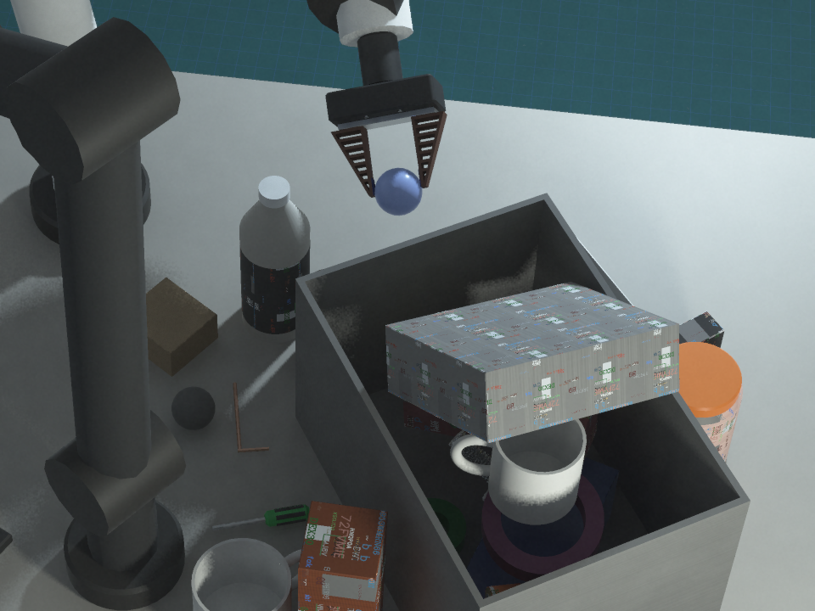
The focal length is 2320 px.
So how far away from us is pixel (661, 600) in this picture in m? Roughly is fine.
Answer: The distance between the lens and pixel (661, 600) is 2.1 metres.
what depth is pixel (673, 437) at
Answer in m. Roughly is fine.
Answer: In this image, the depth of pixel (673, 437) is roughly 2.1 metres.
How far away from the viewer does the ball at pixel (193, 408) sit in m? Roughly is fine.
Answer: The depth of the ball at pixel (193, 408) is 2.3 metres.
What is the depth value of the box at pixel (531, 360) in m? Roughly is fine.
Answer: The box at pixel (531, 360) sits 2.0 metres from the camera.
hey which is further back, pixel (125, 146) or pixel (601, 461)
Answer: Of pixel (125, 146) and pixel (601, 461), the one with the larger depth is pixel (601, 461).
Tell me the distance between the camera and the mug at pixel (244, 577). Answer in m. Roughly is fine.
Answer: The distance between the lens and the mug at pixel (244, 577) is 2.2 metres.
